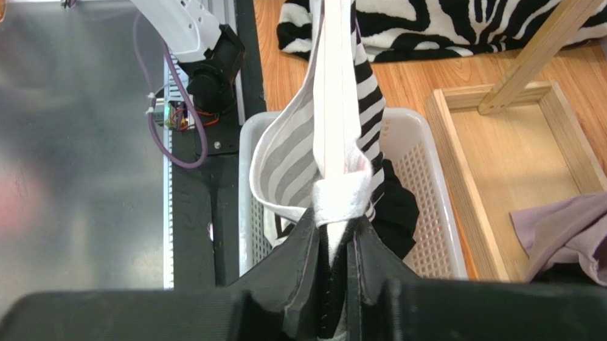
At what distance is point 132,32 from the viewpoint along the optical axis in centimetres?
73.0

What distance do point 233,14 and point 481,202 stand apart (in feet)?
1.86

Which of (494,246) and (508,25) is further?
(508,25)

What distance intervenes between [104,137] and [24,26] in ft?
0.93

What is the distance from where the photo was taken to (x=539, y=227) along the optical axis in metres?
0.49

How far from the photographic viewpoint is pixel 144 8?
464mm

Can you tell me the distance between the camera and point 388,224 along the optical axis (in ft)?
1.68

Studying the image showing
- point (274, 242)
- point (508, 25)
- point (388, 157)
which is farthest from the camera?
point (508, 25)

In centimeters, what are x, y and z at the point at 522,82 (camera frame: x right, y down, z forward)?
(35.5, -14.3, 60.5)

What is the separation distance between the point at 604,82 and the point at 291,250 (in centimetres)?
89.8

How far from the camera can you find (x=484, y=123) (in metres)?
0.68

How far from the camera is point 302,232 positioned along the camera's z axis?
0.374ft

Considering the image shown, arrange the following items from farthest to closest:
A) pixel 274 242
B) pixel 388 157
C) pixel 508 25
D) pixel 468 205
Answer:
pixel 508 25 → pixel 388 157 → pixel 468 205 → pixel 274 242

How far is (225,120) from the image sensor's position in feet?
2.13

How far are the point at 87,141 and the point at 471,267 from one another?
2.031 ft

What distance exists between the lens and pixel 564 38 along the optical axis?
515 millimetres

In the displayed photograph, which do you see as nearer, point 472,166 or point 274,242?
point 274,242

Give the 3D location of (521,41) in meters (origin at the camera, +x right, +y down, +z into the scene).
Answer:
(0.429, -0.255, 0.737)

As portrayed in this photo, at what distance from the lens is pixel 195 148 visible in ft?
2.07

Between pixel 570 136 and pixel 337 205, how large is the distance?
2.253ft

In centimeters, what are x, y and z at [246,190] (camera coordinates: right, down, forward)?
(-7.1, 2.5, 50.2)

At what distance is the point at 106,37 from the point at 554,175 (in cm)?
82.2

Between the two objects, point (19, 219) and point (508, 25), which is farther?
point (508, 25)
